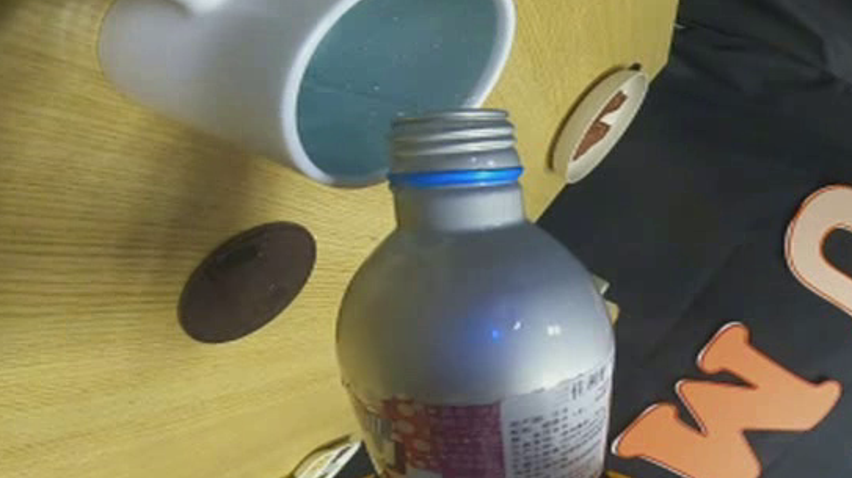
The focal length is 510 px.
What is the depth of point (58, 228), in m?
0.152
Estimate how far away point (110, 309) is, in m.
0.198
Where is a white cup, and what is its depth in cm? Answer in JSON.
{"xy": [280, 46], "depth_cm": 9.7}
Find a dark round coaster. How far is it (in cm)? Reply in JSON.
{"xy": [247, 281], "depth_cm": 28.4}
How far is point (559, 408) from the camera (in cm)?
10.6
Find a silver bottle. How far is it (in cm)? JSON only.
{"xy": [476, 344], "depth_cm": 9.8}
